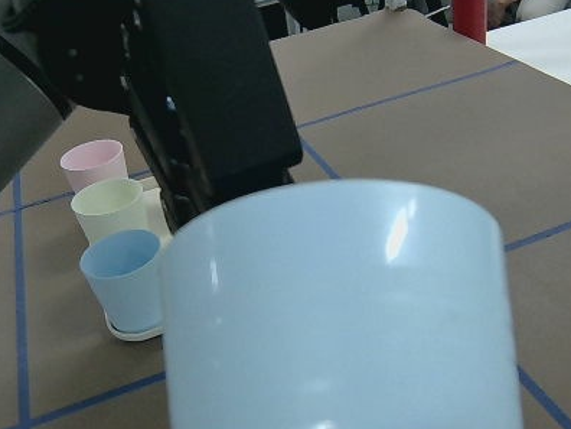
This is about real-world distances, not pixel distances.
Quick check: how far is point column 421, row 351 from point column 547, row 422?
0.436 metres.
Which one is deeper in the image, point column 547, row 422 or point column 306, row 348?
Point column 547, row 422.
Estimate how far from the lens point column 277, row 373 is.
0.128 metres.
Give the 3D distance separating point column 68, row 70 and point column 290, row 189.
0.159 metres.
